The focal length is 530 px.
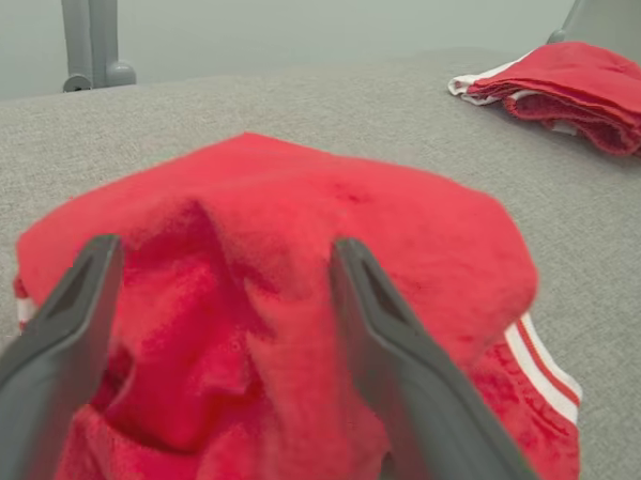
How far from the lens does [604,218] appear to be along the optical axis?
353 millimetres

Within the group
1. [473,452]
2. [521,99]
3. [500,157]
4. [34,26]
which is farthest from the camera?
[34,26]

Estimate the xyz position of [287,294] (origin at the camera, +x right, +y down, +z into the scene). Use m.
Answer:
(-0.007, 0.011, 0.106)

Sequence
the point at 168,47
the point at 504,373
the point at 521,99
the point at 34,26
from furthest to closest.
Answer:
1. the point at 168,47
2. the point at 34,26
3. the point at 521,99
4. the point at 504,373

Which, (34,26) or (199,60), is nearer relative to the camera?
(34,26)

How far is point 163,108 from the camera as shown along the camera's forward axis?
34.6 centimetres

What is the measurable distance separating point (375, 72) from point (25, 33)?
40.6cm

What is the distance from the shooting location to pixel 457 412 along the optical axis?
73mm

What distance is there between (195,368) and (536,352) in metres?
0.15

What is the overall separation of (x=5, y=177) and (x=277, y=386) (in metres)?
0.22

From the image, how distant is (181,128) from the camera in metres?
0.32

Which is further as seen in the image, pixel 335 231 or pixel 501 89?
pixel 501 89

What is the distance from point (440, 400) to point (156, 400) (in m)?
0.06

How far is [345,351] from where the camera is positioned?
0.10 meters

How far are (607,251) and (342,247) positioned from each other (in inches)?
10.70

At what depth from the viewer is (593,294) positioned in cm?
29.2

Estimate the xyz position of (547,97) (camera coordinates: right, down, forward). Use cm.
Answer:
(16.2, -10.4, 41.4)

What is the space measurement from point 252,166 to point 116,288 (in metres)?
0.07

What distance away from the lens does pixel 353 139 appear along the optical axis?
1.164ft

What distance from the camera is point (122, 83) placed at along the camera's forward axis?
0.67 m

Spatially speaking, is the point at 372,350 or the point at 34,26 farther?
the point at 34,26

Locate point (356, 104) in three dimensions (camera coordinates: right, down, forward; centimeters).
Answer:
(2.6, -10.3, 40.5)

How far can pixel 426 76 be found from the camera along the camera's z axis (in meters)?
0.49
